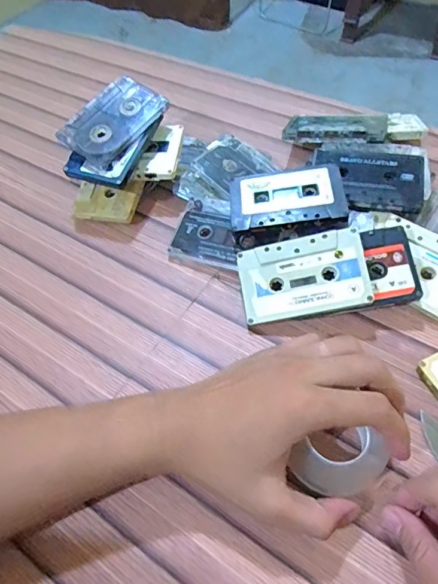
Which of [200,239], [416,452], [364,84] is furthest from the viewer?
[364,84]

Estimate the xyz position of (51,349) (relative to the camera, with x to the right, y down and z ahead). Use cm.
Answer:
(-13.8, 4.7, 36.5)

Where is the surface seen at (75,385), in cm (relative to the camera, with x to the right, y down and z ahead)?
(-11.3, 7.4, 34.9)

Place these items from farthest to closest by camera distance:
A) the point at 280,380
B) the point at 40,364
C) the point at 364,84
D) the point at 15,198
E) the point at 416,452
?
the point at 364,84 > the point at 15,198 > the point at 40,364 > the point at 416,452 > the point at 280,380

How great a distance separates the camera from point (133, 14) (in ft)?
7.75

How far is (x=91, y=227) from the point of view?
449 millimetres

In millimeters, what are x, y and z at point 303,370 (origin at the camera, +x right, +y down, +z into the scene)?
(51, 47, 266)

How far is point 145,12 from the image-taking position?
2382 mm

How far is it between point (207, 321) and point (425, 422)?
179 millimetres

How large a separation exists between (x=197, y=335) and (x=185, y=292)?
4.5 centimetres

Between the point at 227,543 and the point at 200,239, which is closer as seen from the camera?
the point at 227,543

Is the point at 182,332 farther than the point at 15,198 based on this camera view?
No

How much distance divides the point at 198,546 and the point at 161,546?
23 millimetres

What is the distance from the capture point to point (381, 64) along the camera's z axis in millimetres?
1995

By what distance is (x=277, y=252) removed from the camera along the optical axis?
0.37 m

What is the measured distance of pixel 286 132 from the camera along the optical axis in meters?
0.45

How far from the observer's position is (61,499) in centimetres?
26.0

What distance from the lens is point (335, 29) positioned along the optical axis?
2.27 m

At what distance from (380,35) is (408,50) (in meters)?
0.21

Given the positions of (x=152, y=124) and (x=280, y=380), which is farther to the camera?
(x=152, y=124)

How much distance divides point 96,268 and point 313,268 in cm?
20.2

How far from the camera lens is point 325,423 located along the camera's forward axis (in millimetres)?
253

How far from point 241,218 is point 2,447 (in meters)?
0.25
